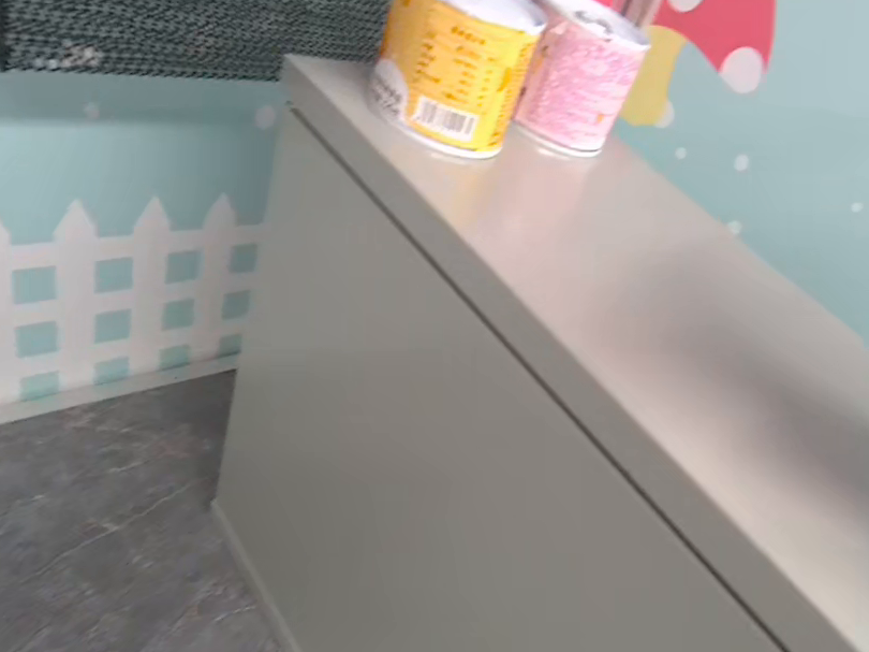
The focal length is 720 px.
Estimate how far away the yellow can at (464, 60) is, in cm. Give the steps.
True size ~ 6.9 cm
Edge pixels: (384, 32), (524, 81)
Apparent size = sqrt((524 - 384)**2 + (81 - 32)**2) = 148 px
Distance = focal length * true size / apparent size = 720 * 6.9 / 148 = 33.6 cm
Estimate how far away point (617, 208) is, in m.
0.392
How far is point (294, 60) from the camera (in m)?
0.371
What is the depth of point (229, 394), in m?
0.685
